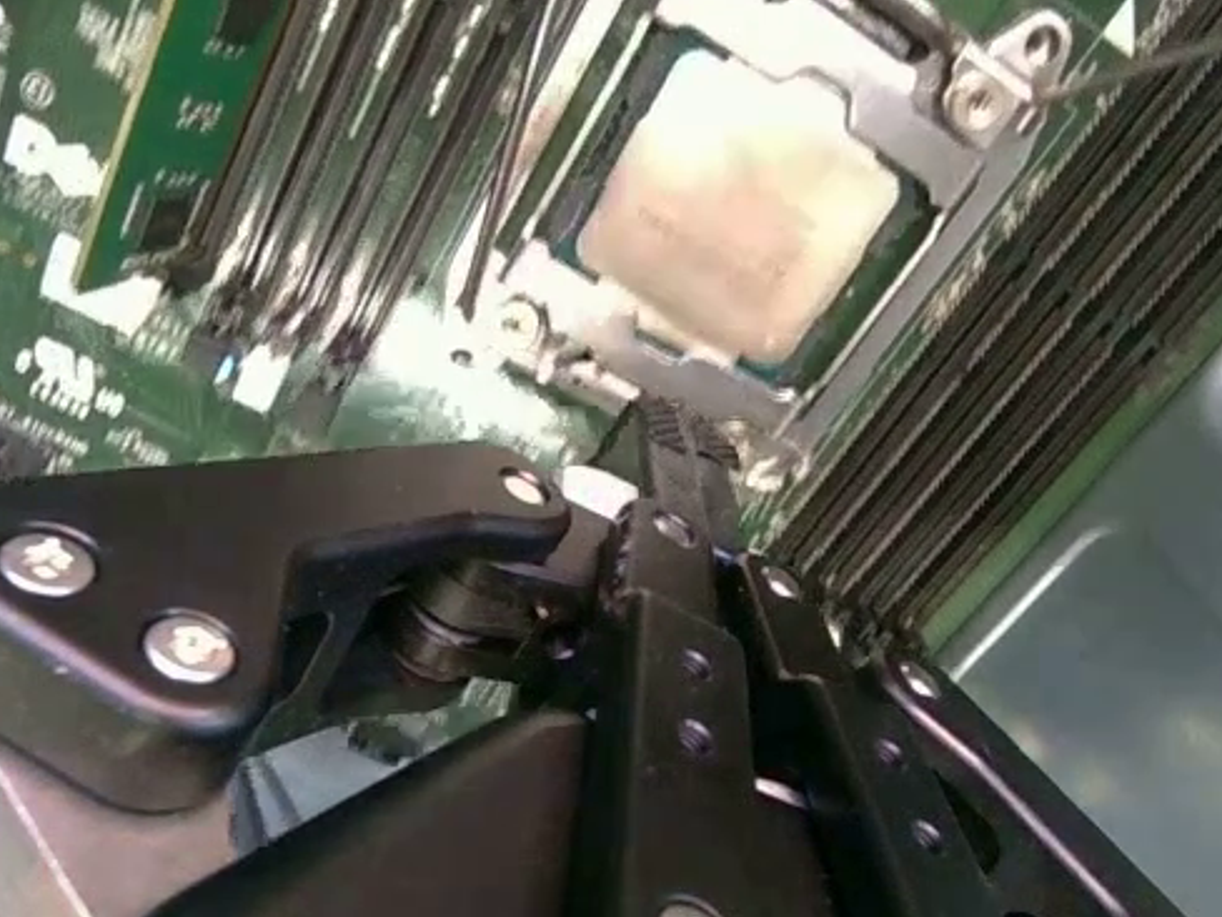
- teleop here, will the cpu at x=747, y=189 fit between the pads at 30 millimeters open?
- nope
